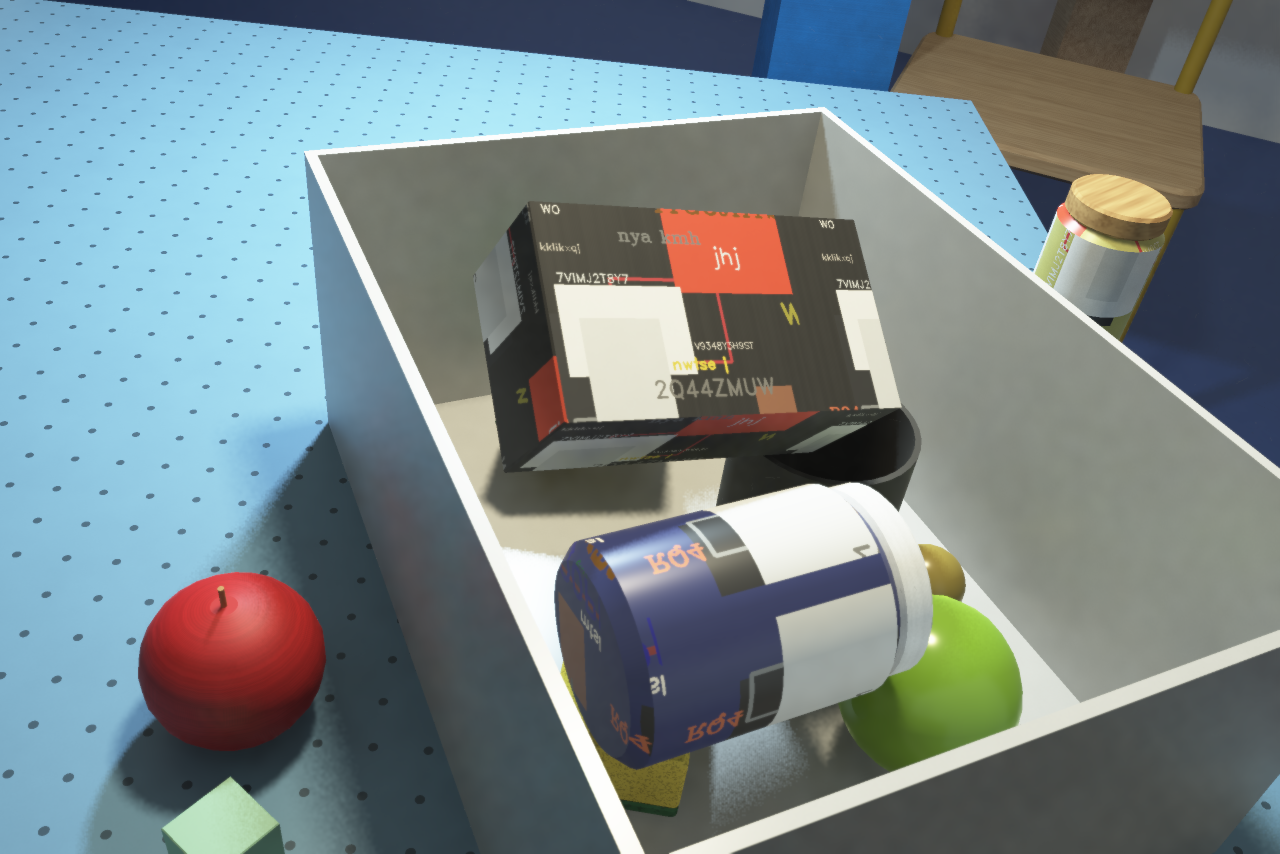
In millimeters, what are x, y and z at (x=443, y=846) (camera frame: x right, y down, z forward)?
(-80, 170, 447)

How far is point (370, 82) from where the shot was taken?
1.02 meters

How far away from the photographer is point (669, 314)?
0.42 metres

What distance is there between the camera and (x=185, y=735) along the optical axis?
43.9 centimetres

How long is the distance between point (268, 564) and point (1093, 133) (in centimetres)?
137.7

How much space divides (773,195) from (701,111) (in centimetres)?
41.3

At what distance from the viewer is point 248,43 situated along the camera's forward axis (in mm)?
1056

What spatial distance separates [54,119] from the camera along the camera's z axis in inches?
35.19

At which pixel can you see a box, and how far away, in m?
(677, 336), 0.420 m

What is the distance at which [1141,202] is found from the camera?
0.66 metres

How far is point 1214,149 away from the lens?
2769 mm

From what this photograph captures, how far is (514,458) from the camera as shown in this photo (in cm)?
43.0

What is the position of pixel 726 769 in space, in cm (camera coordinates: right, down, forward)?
(3.8, 15.1, 48.6)

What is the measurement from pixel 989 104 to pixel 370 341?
4.443ft

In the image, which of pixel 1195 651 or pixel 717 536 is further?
pixel 1195 651

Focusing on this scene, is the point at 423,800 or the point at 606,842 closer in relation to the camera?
the point at 606,842

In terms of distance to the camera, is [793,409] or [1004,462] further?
[1004,462]

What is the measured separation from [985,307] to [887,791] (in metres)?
0.32
